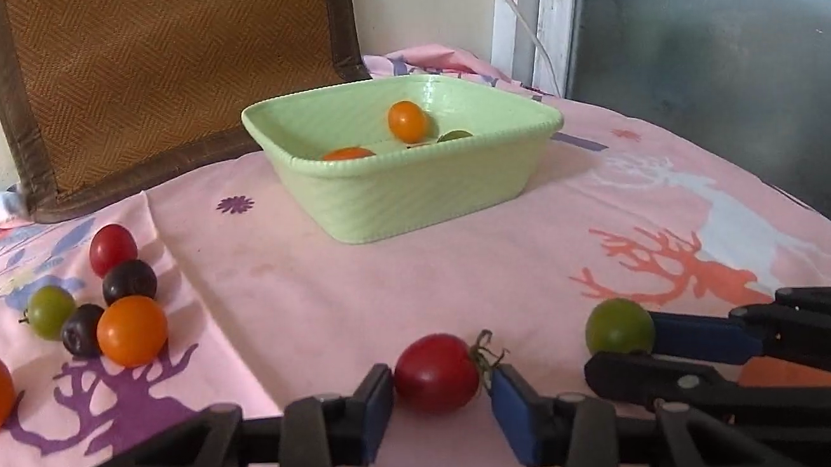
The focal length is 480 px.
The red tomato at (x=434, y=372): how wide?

0.03 m

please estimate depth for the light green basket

0.23 m

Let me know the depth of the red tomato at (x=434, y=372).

0.14 m

